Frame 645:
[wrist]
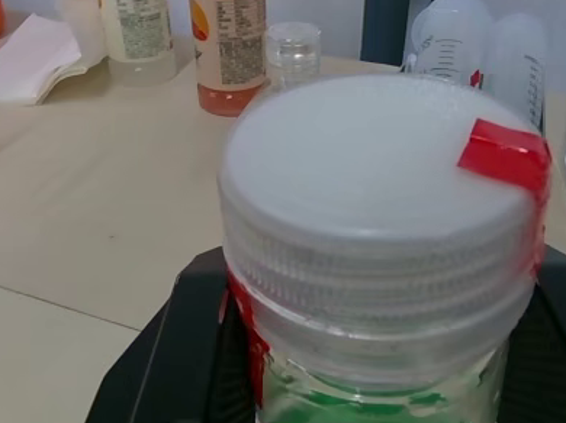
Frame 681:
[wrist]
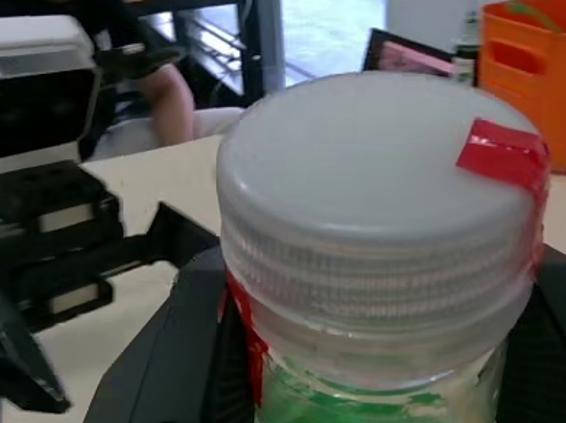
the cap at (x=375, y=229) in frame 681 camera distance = 6 cm
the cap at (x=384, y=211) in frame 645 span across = 3 cm
